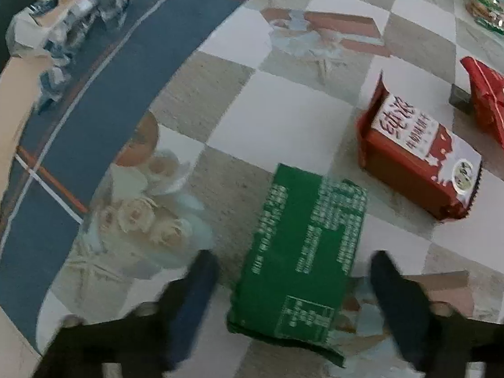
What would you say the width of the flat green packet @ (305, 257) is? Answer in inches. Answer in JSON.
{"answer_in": 1.6}
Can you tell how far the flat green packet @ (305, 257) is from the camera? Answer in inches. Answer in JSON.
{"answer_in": 4.1}
